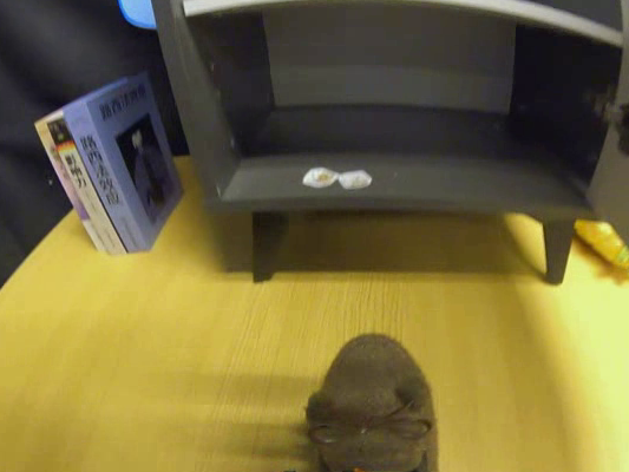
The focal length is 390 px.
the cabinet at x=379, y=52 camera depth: 487 millimeters
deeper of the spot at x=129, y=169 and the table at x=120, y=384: The spot at x=129, y=169
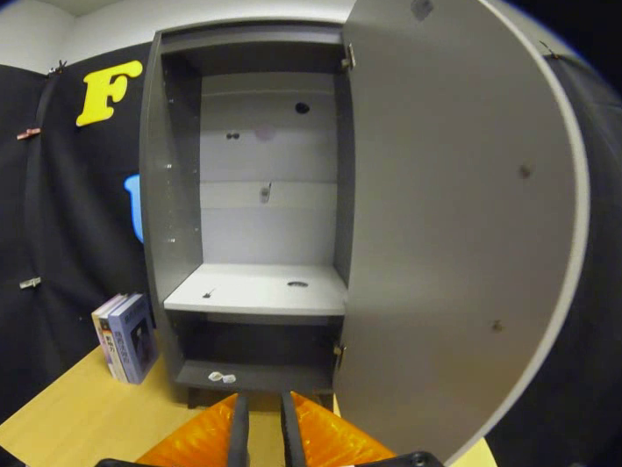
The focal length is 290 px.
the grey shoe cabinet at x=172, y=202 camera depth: 494 millimeters
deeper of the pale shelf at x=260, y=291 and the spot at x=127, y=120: The spot at x=127, y=120
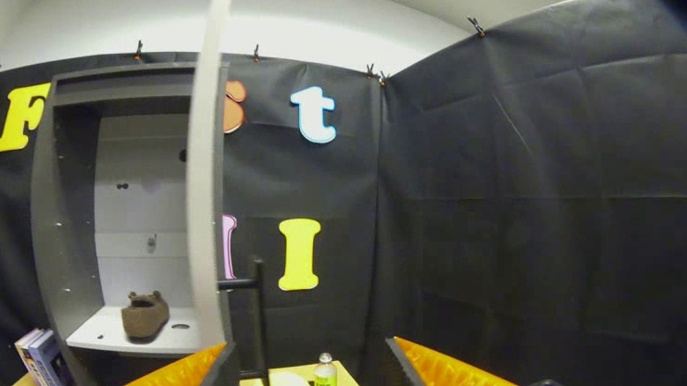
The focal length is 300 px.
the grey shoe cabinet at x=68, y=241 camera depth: 439 millimeters
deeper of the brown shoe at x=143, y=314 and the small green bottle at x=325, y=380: The small green bottle
